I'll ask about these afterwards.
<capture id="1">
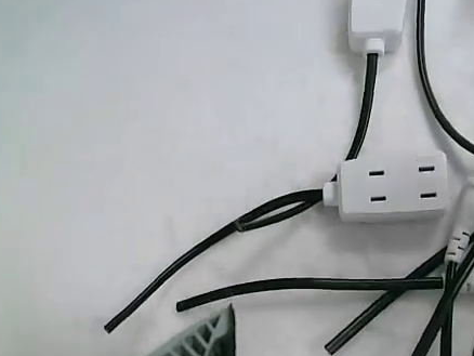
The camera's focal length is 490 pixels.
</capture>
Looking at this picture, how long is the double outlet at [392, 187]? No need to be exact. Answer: about 2 inches
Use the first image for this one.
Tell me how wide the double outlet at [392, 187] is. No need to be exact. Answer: about 1 inch
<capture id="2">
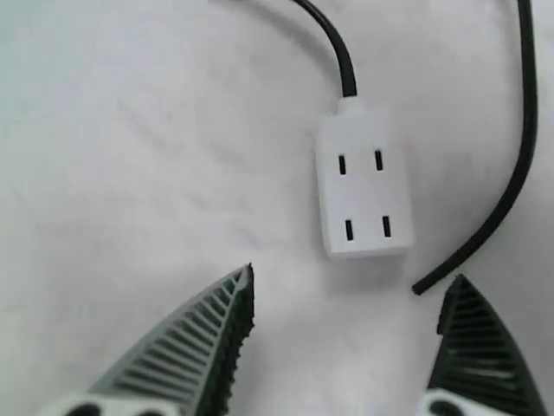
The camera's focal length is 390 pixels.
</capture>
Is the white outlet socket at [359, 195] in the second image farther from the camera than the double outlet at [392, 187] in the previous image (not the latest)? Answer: no
